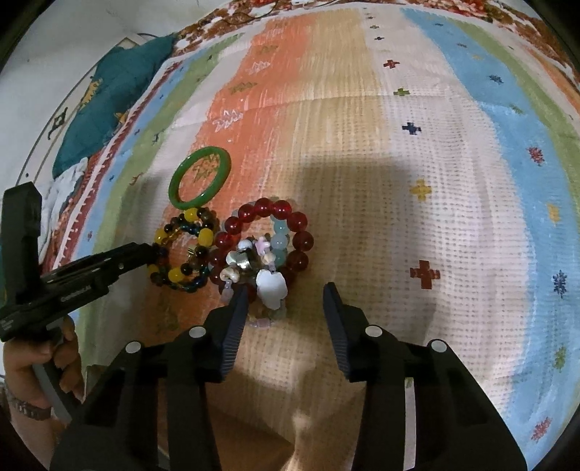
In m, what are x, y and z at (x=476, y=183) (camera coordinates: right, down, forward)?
(0.132, -0.038, 0.113)

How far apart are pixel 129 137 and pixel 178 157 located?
0.877 ft

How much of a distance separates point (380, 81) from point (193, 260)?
0.24 metres

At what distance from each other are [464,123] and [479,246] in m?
0.11

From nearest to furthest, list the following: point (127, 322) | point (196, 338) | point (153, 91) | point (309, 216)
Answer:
point (196, 338) → point (309, 216) → point (127, 322) → point (153, 91)

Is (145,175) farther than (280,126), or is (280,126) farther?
(145,175)

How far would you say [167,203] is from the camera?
208mm

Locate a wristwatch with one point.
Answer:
(37,413)

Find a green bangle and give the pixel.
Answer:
(178, 188)

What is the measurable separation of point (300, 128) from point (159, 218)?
167mm

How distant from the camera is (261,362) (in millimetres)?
125

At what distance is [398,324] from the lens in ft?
0.35

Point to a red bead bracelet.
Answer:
(264, 207)

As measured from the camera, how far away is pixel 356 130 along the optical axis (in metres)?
0.16

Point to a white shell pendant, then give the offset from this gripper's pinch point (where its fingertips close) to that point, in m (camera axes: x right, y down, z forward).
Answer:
[272, 284], offset (-0.010, -0.010, -0.008)

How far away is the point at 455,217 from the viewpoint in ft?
0.37

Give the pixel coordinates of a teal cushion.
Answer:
(108, 101)

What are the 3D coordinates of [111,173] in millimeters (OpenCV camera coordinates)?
(-345, -125, 319)

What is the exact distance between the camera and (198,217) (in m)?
0.18

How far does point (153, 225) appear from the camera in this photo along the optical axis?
204 mm

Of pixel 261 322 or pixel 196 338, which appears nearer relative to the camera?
pixel 196 338

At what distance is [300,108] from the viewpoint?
0.19 m
